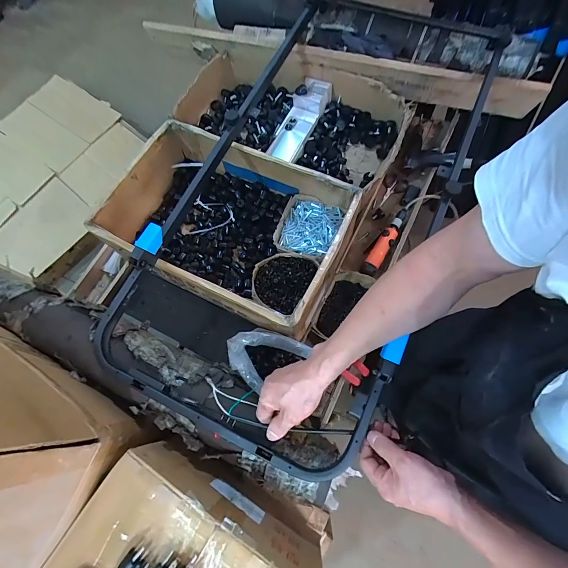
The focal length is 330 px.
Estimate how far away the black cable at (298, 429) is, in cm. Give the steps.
Opposite edges: (231, 419), (351, 433)
Physical span across the view ≈ 19.3 cm
Span in the image = sqrt((351 - 231)^2 + (433 - 419)^2) = 121 px
Depth = focal length * physical span / span in the image = 330 * 19.3 / 121 = 52.6 cm
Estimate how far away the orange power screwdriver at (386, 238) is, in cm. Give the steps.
Opposite edges: (404, 208), (366, 274)
Physical span across the view ≈ 20.1 cm
Span in the image = sqrt((404 - 366)^2 + (274 - 208)^2) = 76 px
Depth = focal length * physical span / span in the image = 330 * 20.1 / 76 = 87.3 cm
